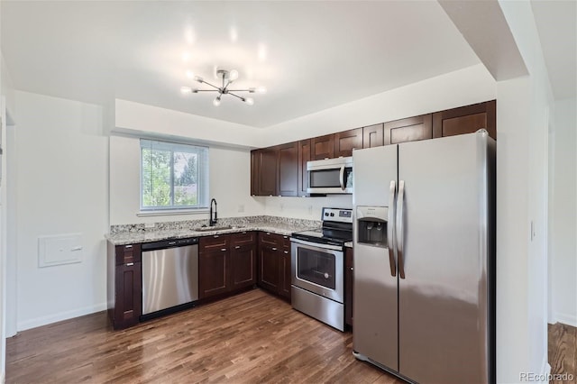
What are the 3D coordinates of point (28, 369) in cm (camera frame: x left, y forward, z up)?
(214, 229, -146)

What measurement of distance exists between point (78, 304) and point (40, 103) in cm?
233

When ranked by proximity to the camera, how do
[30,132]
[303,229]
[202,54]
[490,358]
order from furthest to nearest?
1. [303,229]
2. [30,132]
3. [202,54]
4. [490,358]

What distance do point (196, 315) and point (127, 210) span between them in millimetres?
1602

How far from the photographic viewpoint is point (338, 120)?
11.5 feet

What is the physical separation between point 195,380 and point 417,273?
6.16ft

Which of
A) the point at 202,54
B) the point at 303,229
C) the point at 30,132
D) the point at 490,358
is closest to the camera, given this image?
the point at 490,358

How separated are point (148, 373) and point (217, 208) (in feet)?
8.29

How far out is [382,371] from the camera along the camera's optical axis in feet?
7.48

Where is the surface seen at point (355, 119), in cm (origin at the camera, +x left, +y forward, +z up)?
(-80, 331, 86)

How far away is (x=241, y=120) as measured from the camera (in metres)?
4.19

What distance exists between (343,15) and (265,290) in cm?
356

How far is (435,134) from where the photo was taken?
254 cm

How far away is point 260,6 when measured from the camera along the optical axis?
5.35 feet

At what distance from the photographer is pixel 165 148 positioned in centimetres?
396

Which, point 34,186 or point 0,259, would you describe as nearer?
point 0,259

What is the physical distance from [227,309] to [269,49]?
2960 millimetres

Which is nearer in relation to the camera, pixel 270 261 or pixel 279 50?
pixel 279 50

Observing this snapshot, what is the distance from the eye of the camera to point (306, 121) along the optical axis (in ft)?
13.0

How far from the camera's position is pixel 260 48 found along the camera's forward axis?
6.89 feet

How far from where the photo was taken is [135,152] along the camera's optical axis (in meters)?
3.64

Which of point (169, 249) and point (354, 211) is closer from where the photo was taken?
point (354, 211)

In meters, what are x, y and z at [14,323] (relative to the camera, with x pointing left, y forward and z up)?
(2.77, 2.81, -1.33)
